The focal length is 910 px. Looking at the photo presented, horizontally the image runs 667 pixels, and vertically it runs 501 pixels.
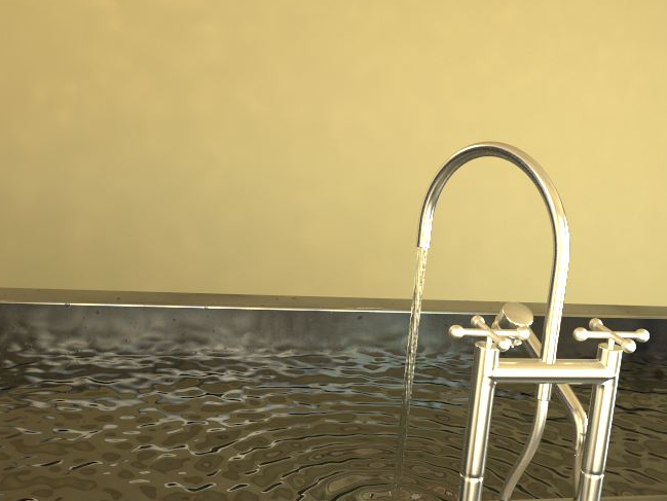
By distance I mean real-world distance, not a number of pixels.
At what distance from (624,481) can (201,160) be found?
3.07 m

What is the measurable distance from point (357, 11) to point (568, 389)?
3333 mm

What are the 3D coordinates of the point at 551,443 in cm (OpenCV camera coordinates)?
(40, 35, 166)

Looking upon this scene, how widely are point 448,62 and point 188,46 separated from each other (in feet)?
4.07

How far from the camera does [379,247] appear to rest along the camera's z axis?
179 inches

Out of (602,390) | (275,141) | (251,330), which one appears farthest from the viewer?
(275,141)

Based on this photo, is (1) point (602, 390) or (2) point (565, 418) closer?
(1) point (602, 390)

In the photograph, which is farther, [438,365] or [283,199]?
[283,199]

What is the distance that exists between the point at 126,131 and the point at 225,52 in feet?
1.87

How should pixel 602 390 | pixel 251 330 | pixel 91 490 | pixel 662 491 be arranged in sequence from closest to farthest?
pixel 602 390 < pixel 91 490 < pixel 662 491 < pixel 251 330

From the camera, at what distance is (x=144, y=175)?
4234 mm

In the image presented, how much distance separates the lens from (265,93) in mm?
4258

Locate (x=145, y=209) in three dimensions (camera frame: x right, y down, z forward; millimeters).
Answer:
(-868, -192, 4271)

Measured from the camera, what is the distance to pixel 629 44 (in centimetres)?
456

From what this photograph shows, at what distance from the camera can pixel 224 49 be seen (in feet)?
13.7

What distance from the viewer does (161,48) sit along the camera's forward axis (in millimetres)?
4125

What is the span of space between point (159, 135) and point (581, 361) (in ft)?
11.0

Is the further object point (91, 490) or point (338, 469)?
point (338, 469)

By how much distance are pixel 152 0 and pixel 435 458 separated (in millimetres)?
3063

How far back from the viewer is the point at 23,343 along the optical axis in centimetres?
190

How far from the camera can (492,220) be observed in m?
4.62

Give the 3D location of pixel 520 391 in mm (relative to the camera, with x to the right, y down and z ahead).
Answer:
(399, 300, 1936)

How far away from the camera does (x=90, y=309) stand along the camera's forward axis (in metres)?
1.92
